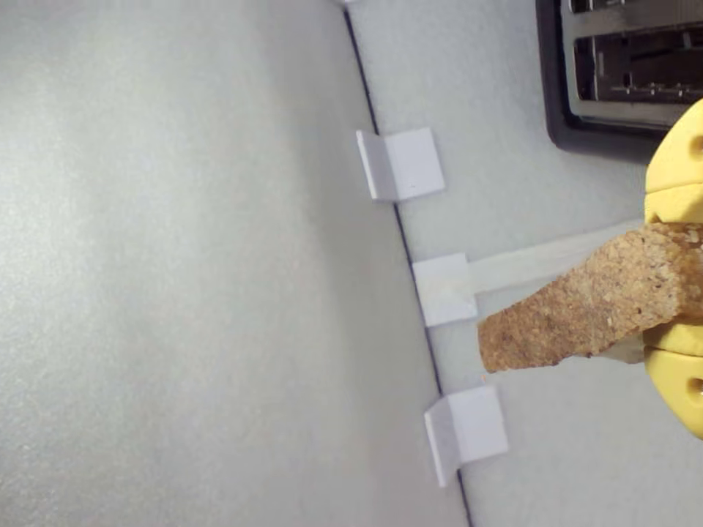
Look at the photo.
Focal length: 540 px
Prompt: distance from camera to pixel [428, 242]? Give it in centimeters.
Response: 63.6 centimeters

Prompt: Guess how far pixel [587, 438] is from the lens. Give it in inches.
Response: 24.4 inches

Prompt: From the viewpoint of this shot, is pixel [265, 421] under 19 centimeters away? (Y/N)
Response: N

